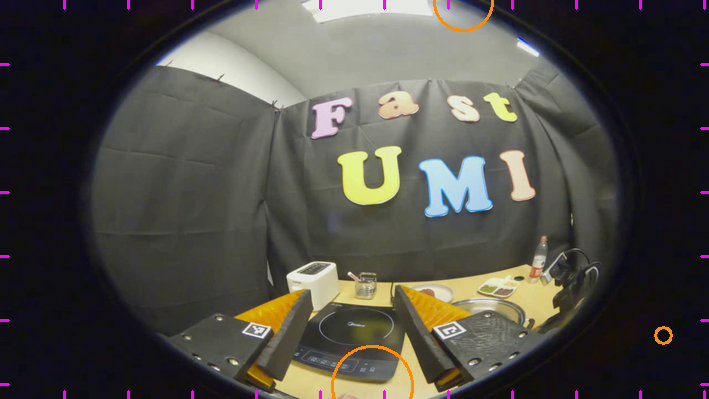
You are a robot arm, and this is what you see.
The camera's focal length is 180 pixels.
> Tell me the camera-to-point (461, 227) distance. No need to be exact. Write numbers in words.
seven hundred sixty-seven millimetres
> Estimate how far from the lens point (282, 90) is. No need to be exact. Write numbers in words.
one thousand six hundred ninety-three millimetres
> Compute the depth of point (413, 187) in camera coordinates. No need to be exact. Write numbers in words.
eight hundred fifty-eight millimetres
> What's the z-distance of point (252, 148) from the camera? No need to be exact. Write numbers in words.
one thousand twelve millimetres
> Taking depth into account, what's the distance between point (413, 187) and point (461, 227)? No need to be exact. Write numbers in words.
three hundred forty-three millimetres
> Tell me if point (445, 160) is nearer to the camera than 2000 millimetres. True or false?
true
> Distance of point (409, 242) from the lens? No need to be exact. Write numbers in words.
eight hundred thirty-three millimetres
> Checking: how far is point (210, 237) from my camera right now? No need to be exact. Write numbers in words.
six hundred seventy-three millimetres
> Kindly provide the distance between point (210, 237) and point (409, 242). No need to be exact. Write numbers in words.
one thousand eighteen millimetres
